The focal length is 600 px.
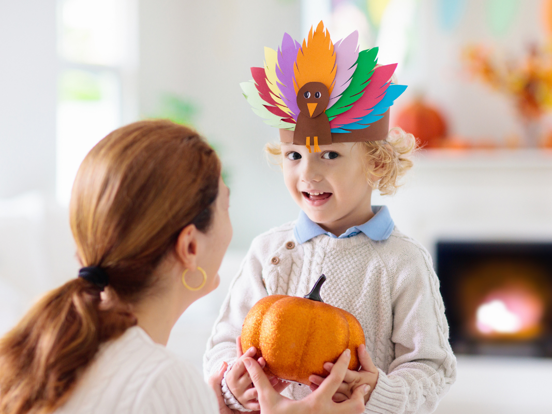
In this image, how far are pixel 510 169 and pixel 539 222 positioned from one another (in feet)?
1.12

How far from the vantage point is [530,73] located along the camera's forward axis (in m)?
3.50

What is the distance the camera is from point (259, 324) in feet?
3.30

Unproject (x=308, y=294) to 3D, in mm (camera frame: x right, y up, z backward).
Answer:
(56, -152, -1044)

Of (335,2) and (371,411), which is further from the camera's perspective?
(335,2)

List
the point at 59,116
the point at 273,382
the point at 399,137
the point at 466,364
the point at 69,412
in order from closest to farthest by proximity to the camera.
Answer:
the point at 69,412 < the point at 273,382 < the point at 399,137 < the point at 466,364 < the point at 59,116

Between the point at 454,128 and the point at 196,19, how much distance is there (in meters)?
2.38

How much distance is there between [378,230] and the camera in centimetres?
119

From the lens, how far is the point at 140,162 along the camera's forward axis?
2.91 ft

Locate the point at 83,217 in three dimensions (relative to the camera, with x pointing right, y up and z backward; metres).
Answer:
(-0.30, -0.02, -0.91)

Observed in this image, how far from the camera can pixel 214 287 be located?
1.08 m

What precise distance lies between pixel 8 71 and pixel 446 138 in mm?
2831

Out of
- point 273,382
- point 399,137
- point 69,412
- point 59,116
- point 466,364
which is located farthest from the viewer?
point 59,116

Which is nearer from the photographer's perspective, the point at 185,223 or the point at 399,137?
the point at 185,223

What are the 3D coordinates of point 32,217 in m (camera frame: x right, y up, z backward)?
(-1.41, -0.06, -3.42)

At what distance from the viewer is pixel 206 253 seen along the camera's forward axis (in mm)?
1007

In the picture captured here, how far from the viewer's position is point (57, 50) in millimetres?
4114

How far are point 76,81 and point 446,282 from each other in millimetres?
2970

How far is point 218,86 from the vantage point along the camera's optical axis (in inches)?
194

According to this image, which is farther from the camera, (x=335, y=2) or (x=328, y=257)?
(x=335, y=2)

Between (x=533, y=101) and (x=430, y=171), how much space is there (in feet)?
2.26

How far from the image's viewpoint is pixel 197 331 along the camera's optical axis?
3.26 m

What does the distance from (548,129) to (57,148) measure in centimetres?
321
